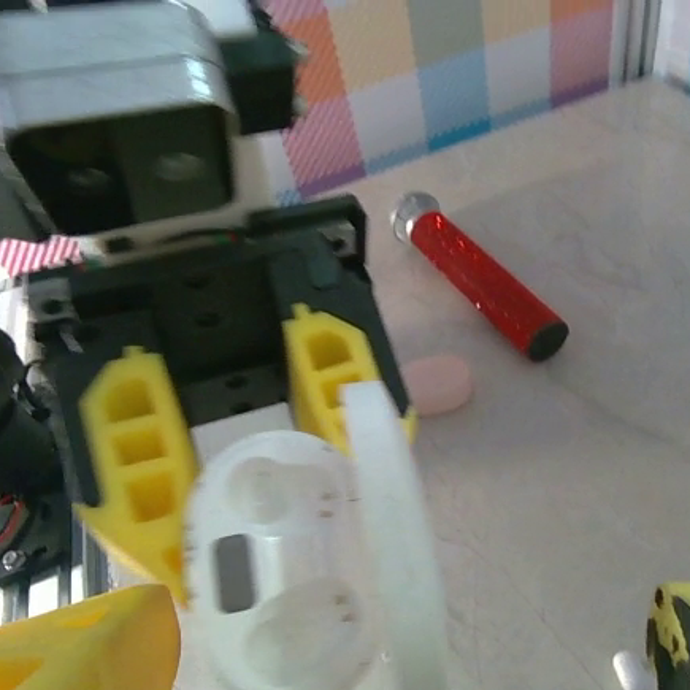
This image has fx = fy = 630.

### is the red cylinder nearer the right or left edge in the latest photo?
Right.

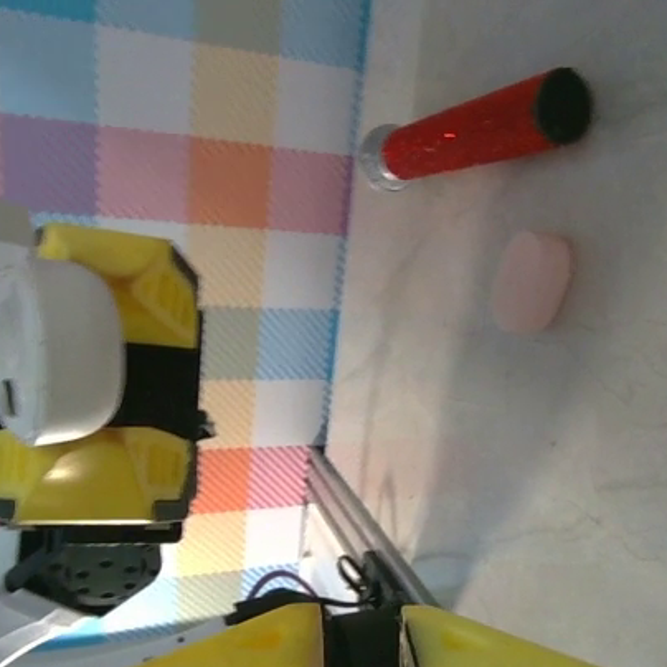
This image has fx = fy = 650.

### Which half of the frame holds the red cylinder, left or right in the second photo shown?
Right.

